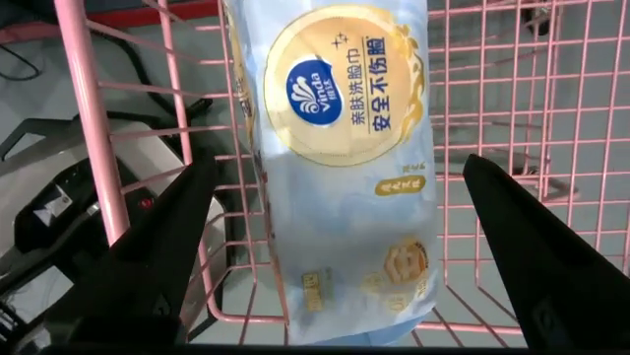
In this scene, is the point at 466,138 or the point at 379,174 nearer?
the point at 379,174

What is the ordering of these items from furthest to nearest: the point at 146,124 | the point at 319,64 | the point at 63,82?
the point at 63,82 → the point at 146,124 → the point at 319,64

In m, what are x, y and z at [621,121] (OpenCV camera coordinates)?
(0.726, -0.127, 0.748)

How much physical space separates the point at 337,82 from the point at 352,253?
0.071 metres

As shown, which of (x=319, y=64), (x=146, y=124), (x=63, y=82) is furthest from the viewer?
(x=63, y=82)

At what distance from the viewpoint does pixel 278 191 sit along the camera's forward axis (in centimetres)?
13.7

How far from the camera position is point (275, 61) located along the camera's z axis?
12.6 centimetres

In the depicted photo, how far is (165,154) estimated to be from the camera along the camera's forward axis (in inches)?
25.26

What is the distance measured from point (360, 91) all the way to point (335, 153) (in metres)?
0.026

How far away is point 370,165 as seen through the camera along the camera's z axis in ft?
0.431

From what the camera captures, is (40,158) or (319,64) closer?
(319,64)

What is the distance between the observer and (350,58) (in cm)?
12.4

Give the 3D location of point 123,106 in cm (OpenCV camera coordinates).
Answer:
(-50.0, -18.8, 86.2)

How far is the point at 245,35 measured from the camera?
0.129 m

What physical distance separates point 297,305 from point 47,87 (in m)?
1.049

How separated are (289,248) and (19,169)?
79.8 cm

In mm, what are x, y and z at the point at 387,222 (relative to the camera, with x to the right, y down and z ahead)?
(32, 19, 135)

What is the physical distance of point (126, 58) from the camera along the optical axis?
2.705 feet

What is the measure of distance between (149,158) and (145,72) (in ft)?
1.058

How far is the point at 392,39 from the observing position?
0.406 feet

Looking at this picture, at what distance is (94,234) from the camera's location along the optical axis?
719 mm

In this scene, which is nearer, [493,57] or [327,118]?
[327,118]

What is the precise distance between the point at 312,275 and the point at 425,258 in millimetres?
50
